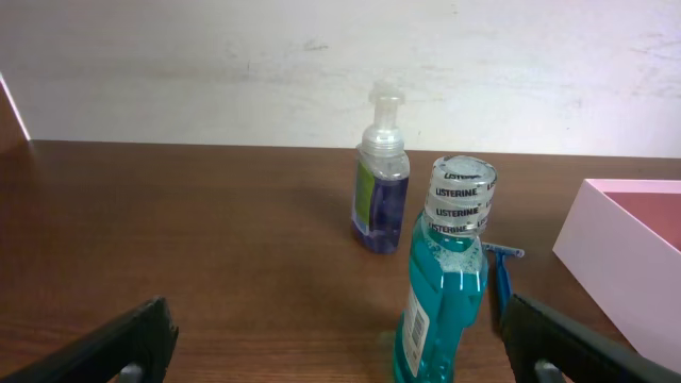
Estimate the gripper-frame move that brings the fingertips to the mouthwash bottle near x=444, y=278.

right by 5.2 centimetres / down by 4.2 centimetres / forward by 6.5 centimetres

